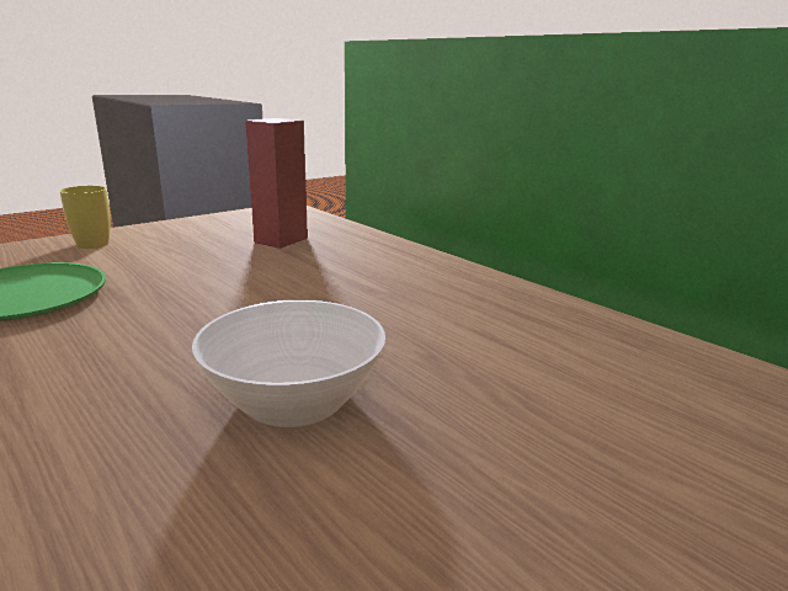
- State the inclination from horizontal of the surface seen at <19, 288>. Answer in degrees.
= 0
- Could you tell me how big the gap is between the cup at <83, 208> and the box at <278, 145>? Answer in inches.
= 6.3
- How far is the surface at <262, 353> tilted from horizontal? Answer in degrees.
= 55
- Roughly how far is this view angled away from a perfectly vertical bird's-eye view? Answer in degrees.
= 68
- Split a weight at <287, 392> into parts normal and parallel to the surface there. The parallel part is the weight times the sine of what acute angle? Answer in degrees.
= 71
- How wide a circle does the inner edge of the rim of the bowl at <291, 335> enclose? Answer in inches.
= 4.4
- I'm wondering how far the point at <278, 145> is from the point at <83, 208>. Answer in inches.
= 8.9
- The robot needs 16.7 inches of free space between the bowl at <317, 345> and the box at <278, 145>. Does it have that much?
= nope
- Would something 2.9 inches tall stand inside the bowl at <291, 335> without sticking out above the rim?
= nope
